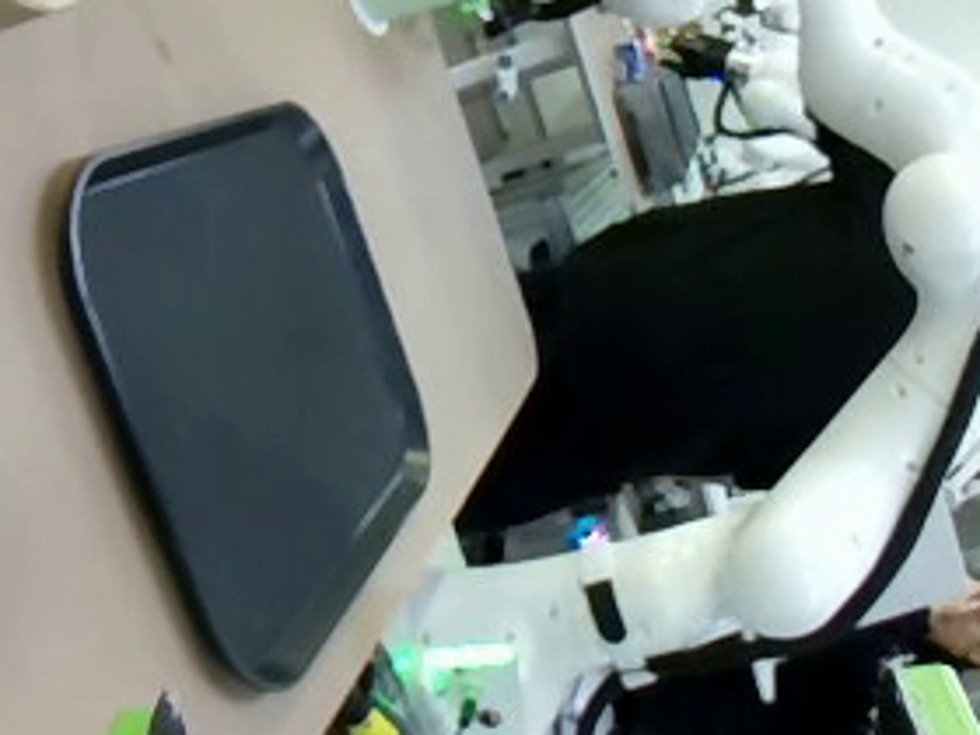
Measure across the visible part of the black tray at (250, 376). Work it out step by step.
Physical size: about 26.6 cm
Opposite edges: (171, 139), (339, 625)
Apparent size = sqrt((339 - 171)^2 + (625 - 139)^2) = 514 px
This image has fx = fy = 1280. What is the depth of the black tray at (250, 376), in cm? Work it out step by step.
Depth = focal length * physical size / apparent size = 1280 * 26.6 / 514 = 66.2 cm
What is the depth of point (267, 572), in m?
0.61
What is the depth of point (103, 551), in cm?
49.7
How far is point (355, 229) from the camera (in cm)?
83.3
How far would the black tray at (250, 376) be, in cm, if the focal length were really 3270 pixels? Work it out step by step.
Depth = focal length * physical size / apparent size = 3270 * 26.6 / 514 = 169.2 cm
